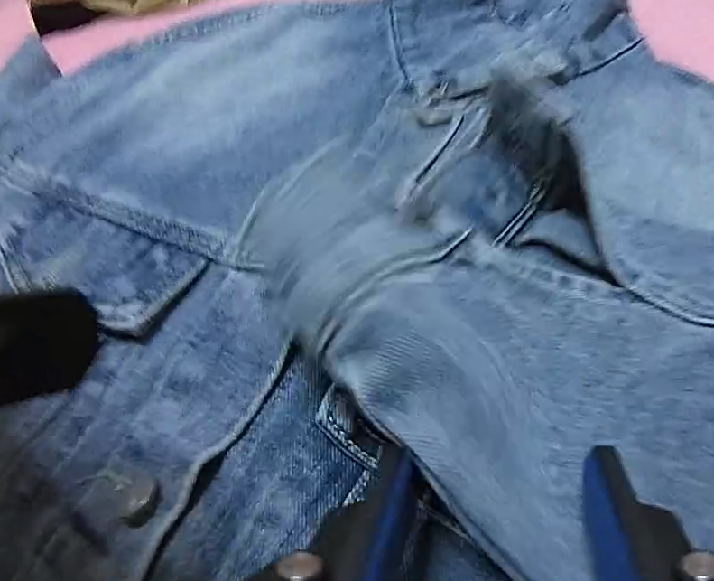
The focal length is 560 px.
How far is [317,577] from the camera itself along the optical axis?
0.076 meters

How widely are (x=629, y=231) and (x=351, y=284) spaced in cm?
10.4

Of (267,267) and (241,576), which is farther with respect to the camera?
(267,267)

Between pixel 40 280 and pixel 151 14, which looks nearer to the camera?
pixel 40 280

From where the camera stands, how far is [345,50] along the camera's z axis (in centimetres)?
29.9

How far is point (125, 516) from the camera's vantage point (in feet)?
0.458

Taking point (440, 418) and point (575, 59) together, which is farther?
point (575, 59)

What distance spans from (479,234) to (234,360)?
0.092 m

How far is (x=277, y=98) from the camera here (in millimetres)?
276

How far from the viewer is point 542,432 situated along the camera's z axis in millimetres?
130

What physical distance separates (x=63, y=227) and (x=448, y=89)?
194 mm

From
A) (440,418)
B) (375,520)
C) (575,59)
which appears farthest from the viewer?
(575,59)

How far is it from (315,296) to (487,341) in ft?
0.162

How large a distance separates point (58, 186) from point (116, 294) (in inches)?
4.02

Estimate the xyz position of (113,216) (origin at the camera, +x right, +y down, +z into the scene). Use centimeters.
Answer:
(-11.1, -3.3, 22.9)

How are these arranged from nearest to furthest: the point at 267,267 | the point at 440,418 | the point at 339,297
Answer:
the point at 440,418, the point at 339,297, the point at 267,267

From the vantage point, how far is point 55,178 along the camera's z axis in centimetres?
25.8

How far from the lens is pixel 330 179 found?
7.61 inches

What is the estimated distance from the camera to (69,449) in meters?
0.161

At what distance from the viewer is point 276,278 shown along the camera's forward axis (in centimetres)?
17.4

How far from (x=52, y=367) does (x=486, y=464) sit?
91 mm

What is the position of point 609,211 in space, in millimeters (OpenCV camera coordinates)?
(91, -30, 186)

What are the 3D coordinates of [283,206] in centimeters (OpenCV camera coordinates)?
(-2.6, -2.9, 18.9)
